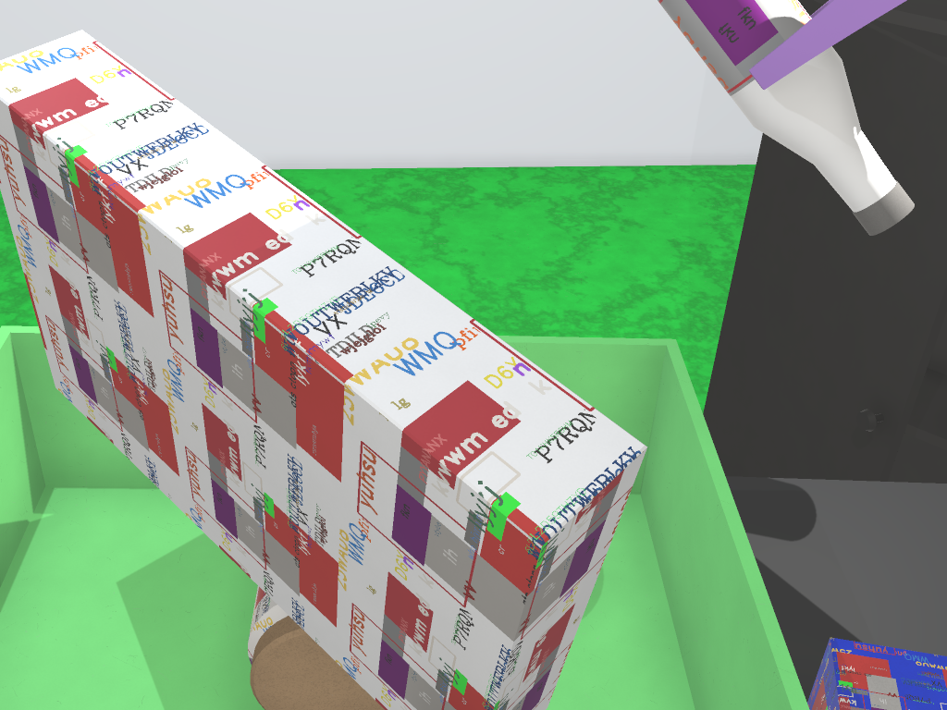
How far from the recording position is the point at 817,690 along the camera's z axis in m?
0.54

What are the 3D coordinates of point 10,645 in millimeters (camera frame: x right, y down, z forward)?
(-250, 157, 574)

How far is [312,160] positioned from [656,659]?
2.45m

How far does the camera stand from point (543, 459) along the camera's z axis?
32.2 cm

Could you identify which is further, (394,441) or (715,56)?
(715,56)

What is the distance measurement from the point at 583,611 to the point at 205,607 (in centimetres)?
28.0

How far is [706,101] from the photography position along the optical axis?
292.8 cm

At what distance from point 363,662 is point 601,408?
10.45 inches

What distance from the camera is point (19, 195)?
1.474ft

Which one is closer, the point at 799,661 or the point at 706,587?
the point at 706,587

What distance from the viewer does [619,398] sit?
66.0 centimetres

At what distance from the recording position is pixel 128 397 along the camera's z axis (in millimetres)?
487

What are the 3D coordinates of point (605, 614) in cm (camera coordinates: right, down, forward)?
(7.6, 15.0, 61.3)

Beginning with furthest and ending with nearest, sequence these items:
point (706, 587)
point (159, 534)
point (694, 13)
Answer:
point (159, 534) > point (694, 13) > point (706, 587)

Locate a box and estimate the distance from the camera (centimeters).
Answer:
[306, 393], 35.6 centimeters

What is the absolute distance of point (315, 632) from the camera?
1.557ft

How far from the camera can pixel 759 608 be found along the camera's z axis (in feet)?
1.53

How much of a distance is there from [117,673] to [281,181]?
31.0 cm
